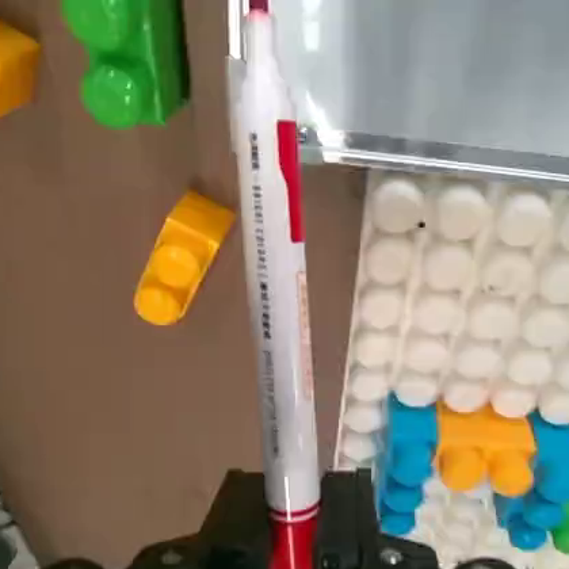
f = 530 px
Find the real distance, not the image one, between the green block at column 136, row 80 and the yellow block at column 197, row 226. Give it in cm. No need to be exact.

approximately 8 cm

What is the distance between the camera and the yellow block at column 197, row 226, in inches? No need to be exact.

approximately 11 in

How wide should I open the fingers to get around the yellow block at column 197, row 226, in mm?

approximately 30 mm

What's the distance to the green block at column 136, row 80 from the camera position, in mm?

approximately 219 mm

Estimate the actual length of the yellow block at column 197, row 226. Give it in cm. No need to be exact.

approximately 8 cm

